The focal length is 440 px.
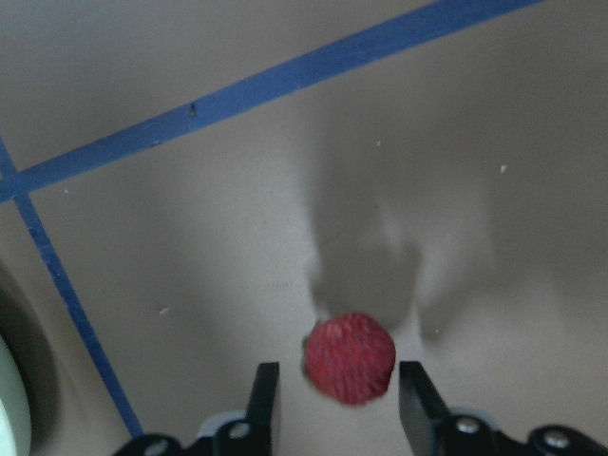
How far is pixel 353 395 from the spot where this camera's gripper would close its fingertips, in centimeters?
0.8

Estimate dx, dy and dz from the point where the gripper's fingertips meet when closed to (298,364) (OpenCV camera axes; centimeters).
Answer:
(-1.5, -0.1, 2.6)

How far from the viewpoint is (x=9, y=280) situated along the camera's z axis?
0.220 m

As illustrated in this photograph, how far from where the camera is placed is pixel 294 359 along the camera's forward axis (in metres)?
0.187

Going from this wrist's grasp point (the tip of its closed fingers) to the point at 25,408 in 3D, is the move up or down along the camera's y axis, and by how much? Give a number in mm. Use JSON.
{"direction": "down", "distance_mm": 32}

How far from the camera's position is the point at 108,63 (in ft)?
0.547

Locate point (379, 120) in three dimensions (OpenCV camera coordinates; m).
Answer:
(0.024, -0.036, 0.145)

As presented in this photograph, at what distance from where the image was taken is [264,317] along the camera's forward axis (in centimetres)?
18.4

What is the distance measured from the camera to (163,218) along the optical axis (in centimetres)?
18.2

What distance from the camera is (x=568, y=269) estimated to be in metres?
0.144

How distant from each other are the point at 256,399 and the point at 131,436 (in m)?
0.140

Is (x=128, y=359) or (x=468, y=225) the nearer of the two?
(x=468, y=225)

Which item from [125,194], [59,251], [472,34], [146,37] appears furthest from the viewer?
[59,251]

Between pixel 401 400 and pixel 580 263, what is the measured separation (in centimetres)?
7.5

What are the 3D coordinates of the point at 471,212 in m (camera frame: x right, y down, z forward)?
(0.055, -0.006, 0.146)

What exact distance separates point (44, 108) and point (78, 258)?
6.7 centimetres

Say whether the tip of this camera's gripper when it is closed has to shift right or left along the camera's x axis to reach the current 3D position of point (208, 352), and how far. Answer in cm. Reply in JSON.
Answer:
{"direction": "left", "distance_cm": 5.6}

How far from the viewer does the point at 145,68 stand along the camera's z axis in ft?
0.535

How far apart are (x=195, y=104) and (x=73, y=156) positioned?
0.207 feet

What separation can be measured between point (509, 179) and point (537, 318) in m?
0.051

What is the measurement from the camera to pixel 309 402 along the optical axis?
19.2 cm

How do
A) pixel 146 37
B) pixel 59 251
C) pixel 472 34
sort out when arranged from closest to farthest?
1. pixel 472 34
2. pixel 146 37
3. pixel 59 251

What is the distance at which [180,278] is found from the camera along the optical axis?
19.0 cm

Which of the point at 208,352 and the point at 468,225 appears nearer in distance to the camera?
the point at 468,225

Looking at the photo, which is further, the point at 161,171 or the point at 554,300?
the point at 161,171

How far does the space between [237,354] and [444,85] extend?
5.39 inches

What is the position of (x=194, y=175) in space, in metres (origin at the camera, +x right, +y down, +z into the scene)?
(-0.043, -0.021, 0.172)
